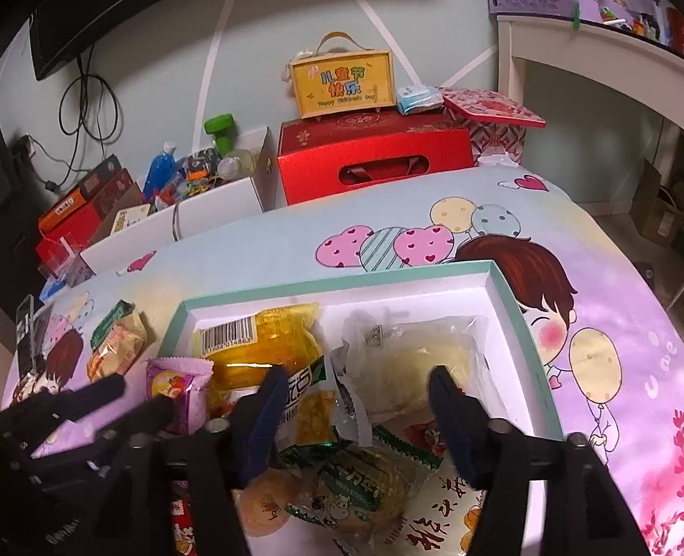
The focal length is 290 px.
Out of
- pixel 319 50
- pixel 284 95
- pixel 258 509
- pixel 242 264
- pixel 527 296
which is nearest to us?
pixel 258 509

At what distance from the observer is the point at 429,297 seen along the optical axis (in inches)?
9.06

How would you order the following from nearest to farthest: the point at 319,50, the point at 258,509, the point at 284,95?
the point at 258,509 → the point at 319,50 → the point at 284,95

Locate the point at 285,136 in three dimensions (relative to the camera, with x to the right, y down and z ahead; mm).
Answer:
(-109, -272, 493)

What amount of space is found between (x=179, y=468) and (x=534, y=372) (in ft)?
0.65

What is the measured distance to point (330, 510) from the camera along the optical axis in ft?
0.37

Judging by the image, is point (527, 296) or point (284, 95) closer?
point (527, 296)

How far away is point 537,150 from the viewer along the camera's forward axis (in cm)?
71.4

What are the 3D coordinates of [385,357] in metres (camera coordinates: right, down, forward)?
(0.025, 0.046, 0.161)

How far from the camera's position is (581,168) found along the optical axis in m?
0.75

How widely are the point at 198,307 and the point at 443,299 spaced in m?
0.23

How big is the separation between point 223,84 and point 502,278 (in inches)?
26.88

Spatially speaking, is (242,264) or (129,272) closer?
(242,264)

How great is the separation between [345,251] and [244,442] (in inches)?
9.61

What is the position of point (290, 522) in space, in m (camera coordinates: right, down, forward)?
(-0.035, 0.153, 0.129)

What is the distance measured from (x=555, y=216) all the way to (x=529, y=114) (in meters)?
0.34

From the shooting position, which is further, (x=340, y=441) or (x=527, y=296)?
(x=527, y=296)

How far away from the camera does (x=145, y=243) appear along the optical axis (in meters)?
0.41

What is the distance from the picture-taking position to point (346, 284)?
23.6 centimetres

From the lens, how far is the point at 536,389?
0.477ft

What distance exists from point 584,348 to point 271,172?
576 mm

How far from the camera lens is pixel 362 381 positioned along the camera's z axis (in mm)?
153

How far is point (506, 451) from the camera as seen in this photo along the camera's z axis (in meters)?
0.06
